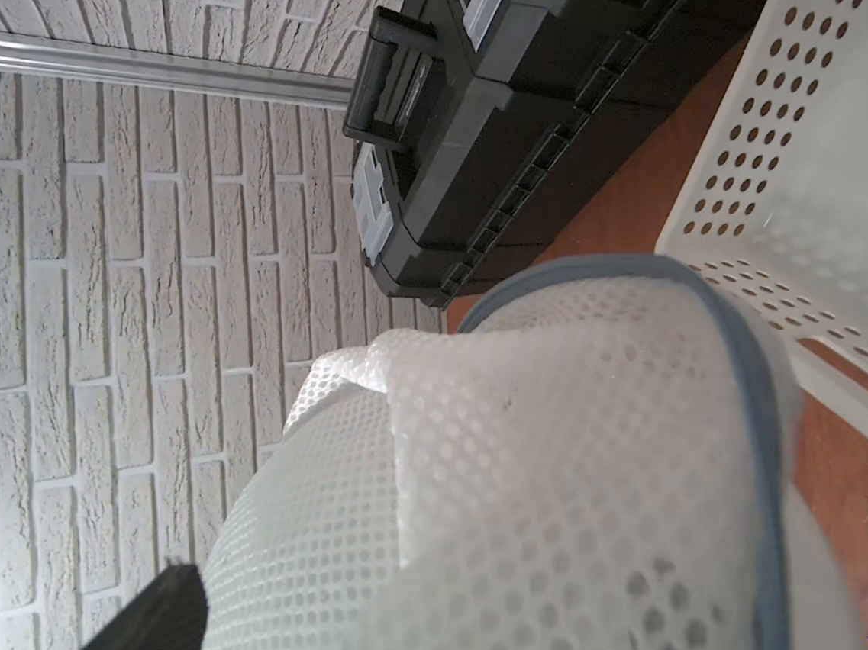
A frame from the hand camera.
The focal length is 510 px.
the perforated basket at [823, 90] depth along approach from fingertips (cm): 27.0
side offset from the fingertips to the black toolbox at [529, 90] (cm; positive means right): 7.4
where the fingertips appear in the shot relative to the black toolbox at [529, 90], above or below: below
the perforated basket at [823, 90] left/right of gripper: right
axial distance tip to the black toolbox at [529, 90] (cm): 32.2
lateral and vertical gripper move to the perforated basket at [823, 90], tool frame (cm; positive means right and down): [24.2, -5.6]
